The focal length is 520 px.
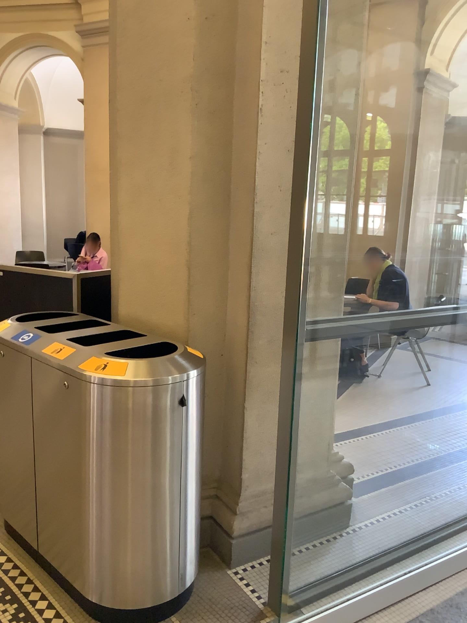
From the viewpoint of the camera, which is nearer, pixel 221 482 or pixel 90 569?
pixel 90 569

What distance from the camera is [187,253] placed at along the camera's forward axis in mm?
2266

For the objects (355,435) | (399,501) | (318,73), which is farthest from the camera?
(355,435)

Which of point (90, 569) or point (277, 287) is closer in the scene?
point (90, 569)

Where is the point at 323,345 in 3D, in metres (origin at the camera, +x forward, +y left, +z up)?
(2.49, -0.43, -0.17)

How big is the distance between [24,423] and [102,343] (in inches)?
20.5

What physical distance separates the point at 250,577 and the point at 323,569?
0.33m

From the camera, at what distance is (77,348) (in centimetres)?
200

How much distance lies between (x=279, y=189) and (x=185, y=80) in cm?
60

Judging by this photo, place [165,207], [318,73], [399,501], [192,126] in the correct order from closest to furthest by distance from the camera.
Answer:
1. [318,73]
2. [192,126]
3. [165,207]
4. [399,501]

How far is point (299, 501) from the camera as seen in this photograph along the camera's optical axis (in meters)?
2.51

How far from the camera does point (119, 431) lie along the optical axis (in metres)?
1.79

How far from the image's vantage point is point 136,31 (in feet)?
7.63

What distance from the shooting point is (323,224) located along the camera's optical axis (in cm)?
236

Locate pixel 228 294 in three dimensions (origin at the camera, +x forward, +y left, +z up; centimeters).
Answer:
(233, 3, 7)

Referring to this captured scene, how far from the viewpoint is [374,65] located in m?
2.53

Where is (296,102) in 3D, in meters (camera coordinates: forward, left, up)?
(1.73, -0.21, 0.69)

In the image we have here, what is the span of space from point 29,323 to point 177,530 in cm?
114

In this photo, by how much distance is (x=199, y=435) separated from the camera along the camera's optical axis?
246 centimetres

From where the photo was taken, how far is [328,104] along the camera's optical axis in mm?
2242

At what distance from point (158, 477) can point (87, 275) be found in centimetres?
149

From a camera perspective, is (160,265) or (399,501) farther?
(399,501)

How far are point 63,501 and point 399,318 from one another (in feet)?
5.07
